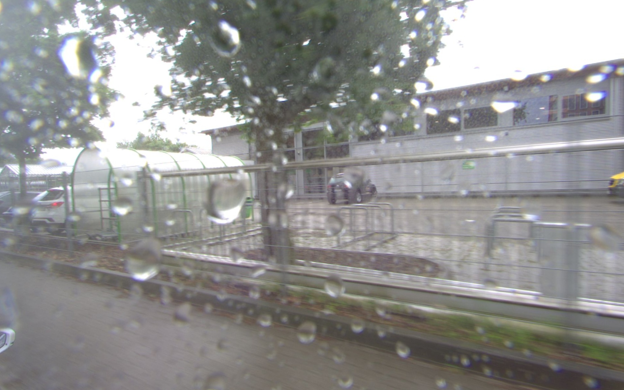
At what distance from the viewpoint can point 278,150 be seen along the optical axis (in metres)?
4.30

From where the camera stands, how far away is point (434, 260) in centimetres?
518

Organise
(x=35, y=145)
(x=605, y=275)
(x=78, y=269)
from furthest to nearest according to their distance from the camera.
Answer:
(x=35, y=145) > (x=78, y=269) > (x=605, y=275)

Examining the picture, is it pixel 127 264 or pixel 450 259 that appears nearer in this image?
pixel 127 264

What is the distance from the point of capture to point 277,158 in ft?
12.1

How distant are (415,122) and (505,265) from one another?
2750 millimetres

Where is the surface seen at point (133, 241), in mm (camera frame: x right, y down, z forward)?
(-4732, 1184, 8684)

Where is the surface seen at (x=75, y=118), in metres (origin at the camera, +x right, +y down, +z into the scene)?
(-6.30, -1.95, 8.77)

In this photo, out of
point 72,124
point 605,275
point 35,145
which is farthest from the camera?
point 35,145

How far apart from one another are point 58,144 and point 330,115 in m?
10.5

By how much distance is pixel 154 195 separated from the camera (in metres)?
4.77

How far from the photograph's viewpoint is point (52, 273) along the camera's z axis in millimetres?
5712

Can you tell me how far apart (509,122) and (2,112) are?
75.8ft

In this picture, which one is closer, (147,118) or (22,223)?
(147,118)

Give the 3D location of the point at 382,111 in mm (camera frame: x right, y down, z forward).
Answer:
(756, -853, 3555)

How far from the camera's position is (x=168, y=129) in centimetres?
473

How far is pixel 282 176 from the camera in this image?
11.6 ft

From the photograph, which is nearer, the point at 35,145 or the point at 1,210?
the point at 1,210

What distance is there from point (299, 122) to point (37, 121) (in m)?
7.32

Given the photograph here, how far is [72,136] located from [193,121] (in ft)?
21.3

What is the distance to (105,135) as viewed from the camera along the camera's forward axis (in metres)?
10.2

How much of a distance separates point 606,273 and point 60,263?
895cm

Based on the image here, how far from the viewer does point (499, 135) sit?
2050 cm
